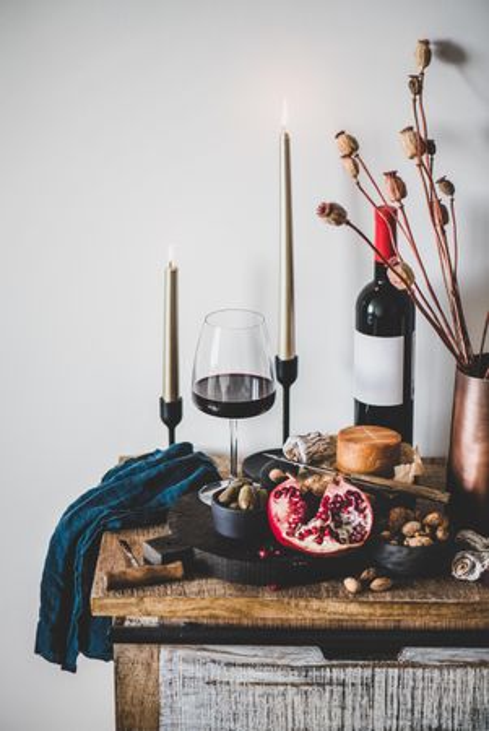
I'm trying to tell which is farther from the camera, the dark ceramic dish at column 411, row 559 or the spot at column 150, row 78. the spot at column 150, row 78
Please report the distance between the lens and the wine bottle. 199 centimeters
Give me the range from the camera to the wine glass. 196 centimeters
